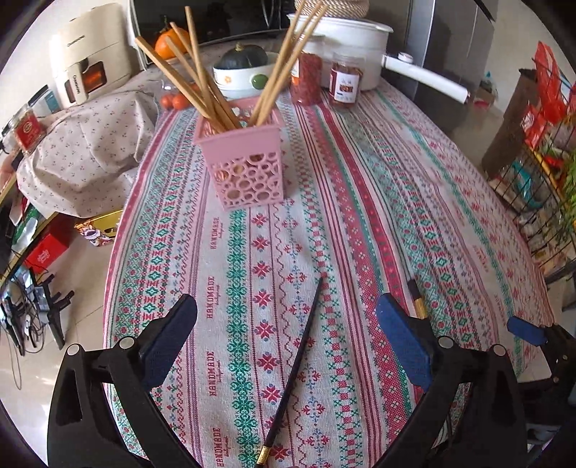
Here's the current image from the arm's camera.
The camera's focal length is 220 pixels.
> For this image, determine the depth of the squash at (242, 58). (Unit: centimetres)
33.8
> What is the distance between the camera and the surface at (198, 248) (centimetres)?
22.7
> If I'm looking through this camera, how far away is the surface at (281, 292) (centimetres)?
20.1
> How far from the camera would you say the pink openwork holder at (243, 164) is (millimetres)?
200
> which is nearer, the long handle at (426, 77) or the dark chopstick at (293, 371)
dark chopstick
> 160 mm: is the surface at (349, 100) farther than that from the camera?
yes
